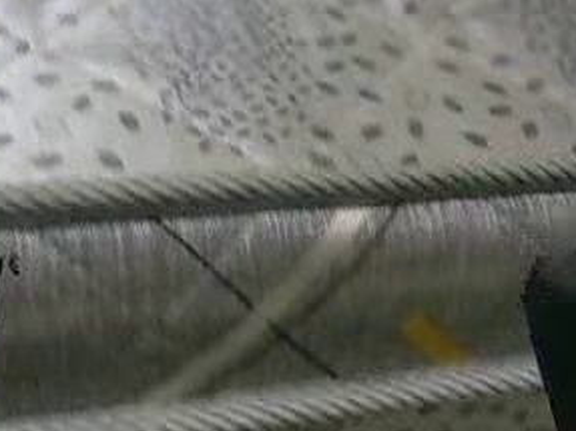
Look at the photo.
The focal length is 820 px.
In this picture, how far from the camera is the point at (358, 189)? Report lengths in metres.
0.249
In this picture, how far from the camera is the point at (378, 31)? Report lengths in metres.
0.311
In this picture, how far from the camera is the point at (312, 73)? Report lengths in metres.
0.285
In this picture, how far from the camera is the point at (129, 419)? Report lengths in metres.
0.243
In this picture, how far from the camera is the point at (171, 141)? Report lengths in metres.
0.246
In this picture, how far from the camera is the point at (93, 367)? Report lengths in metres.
0.230
